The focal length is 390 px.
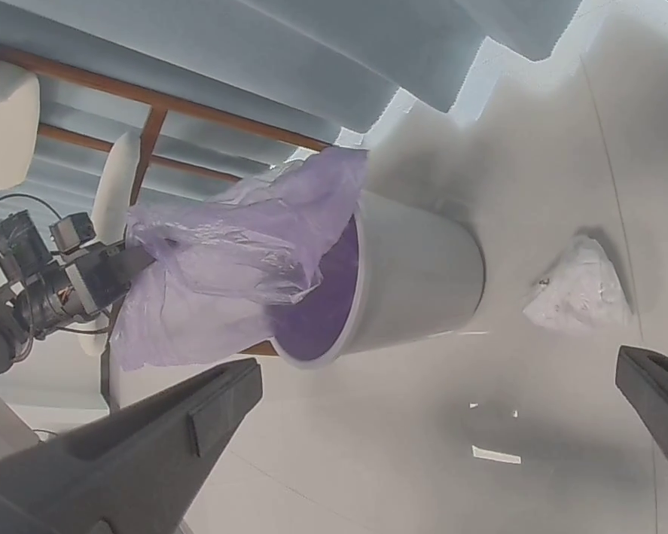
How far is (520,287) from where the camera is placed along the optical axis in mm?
509

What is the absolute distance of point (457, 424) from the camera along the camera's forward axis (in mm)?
570

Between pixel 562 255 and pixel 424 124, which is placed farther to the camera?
pixel 424 124

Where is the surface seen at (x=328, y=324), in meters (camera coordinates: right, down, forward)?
(-0.008, 0.073, 0.517)

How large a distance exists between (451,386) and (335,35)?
1.731 ft

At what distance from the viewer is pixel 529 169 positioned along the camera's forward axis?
0.516 m

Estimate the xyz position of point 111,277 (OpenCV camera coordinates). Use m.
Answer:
(-0.210, 0.017, 0.366)

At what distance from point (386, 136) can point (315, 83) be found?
0.211m

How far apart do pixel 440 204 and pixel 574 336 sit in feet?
1.028

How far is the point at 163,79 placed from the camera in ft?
1.967

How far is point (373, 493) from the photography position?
69.3 cm

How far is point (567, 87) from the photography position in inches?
18.44

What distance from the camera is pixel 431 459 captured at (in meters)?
0.601

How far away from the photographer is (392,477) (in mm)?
660

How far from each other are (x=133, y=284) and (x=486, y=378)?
458 mm

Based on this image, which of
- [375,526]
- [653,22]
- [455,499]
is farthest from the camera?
[375,526]

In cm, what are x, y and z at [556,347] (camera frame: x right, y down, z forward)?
(27.9, 11.7, 46.1)

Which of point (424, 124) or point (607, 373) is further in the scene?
point (424, 124)

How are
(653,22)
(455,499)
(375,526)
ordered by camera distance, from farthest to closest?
(375,526) → (455,499) → (653,22)

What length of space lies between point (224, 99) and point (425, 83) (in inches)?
14.36

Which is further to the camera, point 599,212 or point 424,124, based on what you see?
point 424,124

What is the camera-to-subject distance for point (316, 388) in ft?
2.812

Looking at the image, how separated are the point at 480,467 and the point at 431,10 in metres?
0.672
